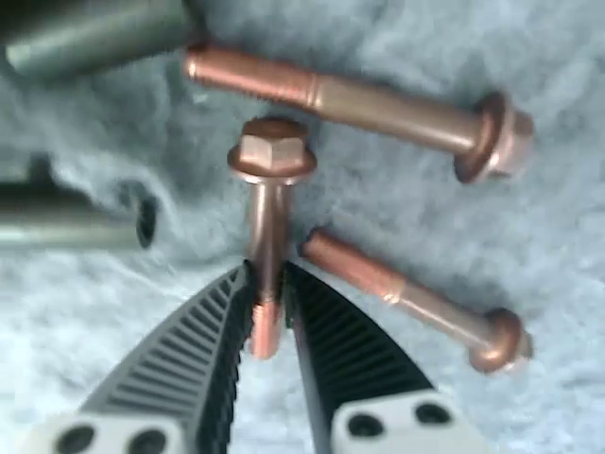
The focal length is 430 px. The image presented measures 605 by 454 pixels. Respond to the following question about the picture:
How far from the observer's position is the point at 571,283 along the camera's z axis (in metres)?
0.13

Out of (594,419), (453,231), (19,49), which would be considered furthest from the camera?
(594,419)

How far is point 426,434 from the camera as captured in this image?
7.1 centimetres

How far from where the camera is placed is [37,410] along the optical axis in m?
0.15

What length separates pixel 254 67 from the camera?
9.3cm

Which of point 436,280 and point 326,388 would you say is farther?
point 436,280

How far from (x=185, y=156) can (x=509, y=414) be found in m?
0.15

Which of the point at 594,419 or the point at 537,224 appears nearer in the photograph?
the point at 537,224

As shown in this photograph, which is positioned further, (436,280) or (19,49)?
(436,280)

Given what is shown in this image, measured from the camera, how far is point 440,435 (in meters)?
0.07

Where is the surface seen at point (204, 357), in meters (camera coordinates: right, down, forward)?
(-0.021, 0.028, 0.092)

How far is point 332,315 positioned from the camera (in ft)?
0.35

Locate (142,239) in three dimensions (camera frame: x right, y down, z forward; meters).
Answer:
(-0.042, 0.002, 0.113)

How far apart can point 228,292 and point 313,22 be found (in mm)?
68

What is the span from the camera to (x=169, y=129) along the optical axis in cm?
10.5

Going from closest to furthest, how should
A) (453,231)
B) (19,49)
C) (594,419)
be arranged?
1. (19,49)
2. (453,231)
3. (594,419)

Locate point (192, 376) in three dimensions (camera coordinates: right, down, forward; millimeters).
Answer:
(-23, 30, 88)

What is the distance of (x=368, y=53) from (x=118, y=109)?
6.0cm

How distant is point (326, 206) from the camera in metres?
0.12

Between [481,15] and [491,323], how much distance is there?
0.09 metres

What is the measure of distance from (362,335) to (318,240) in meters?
0.03

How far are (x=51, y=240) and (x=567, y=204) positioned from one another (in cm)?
13.6

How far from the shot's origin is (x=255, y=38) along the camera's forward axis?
3.72 inches
